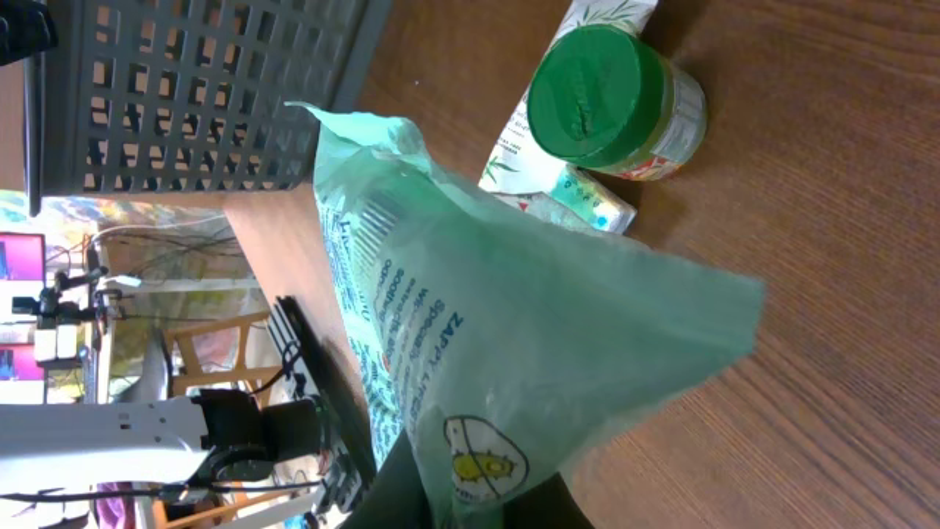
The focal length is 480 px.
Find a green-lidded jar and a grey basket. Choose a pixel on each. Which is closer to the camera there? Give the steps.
Green-lidded jar: at (619, 118), depth: about 21.8 cm
Grey basket: at (171, 74), depth: about 41.0 cm
Depths: 21.8 < 41.0
Answer: green-lidded jar
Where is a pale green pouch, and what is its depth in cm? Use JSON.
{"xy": [536, 325], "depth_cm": 7.0}
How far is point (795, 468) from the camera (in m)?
0.237
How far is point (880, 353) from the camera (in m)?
0.214
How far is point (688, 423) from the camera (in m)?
0.275
